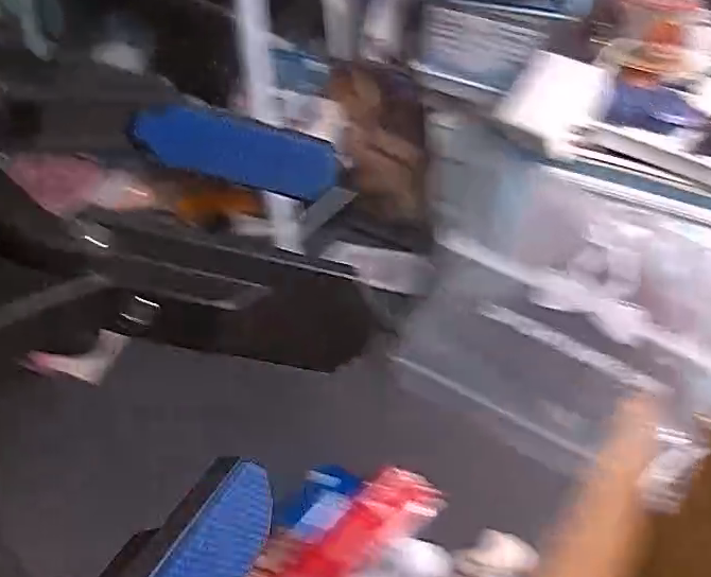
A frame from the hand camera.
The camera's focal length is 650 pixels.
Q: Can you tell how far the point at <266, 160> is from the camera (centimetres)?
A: 19.9 centimetres.
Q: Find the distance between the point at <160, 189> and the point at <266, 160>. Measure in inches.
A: 18.0 inches.
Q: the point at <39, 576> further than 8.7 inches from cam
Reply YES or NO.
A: YES.
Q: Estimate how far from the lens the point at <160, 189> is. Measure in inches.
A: 24.5 inches.
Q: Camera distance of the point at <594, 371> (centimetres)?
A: 37.8 centimetres.
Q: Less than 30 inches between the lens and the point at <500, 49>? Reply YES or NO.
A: YES.
